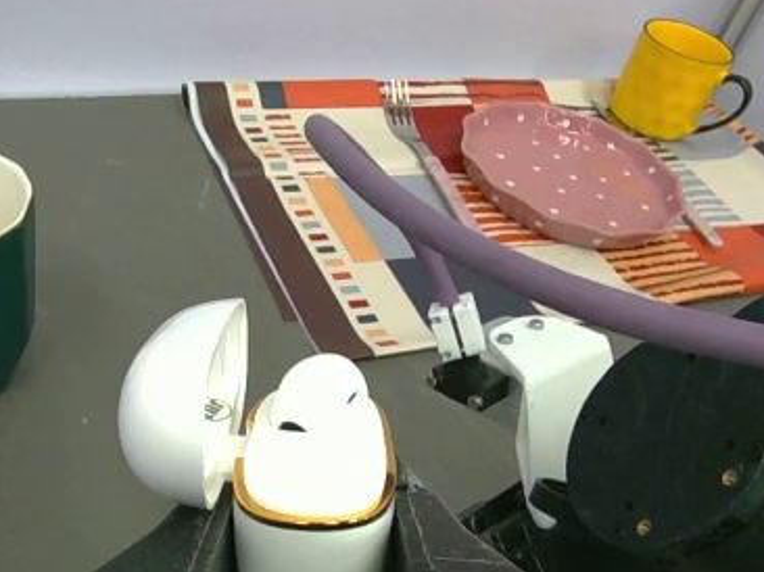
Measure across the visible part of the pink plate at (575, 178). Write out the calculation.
True span: about 19.4 cm
Opposite edges: (461, 147), (684, 208)
Span in the image = sqrt((684 - 461)^2 + (208 - 147)^2) = 231 px
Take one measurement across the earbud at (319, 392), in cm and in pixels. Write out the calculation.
True span: about 1.5 cm
Opposite edges: (276, 392), (368, 392)
Span in the image = 368 - 276 = 92 px
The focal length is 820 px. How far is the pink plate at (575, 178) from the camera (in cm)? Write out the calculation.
Distance = focal length * true span / span in the image = 820 * 19.4 / 231 = 68.9 cm
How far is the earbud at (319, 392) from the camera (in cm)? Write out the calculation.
Distance = focal length * true span / span in the image = 820 * 1.5 / 92 = 13.4 cm
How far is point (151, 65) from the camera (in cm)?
68.4
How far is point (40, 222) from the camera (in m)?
0.536
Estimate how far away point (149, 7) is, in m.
0.649
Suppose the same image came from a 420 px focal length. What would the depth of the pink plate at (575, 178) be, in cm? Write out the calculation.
Distance = focal length * true span / span in the image = 420 * 19.4 / 231 = 35.3 cm
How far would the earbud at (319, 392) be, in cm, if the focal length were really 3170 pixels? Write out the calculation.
Distance = focal length * true span / span in the image = 3170 * 1.5 / 92 = 51.7 cm
